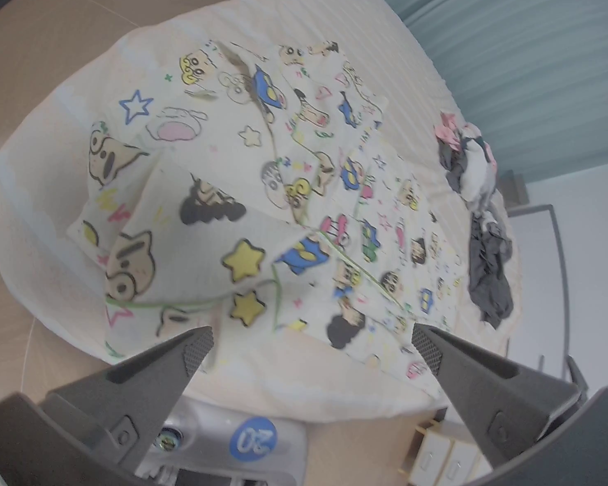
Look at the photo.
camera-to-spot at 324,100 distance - 24 cm
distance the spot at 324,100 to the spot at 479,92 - 157 cm
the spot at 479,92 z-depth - 94 cm
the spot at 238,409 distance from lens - 17 cm
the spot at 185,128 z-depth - 15 cm
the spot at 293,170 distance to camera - 20 cm
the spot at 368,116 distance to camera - 30 cm
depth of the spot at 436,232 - 38 cm
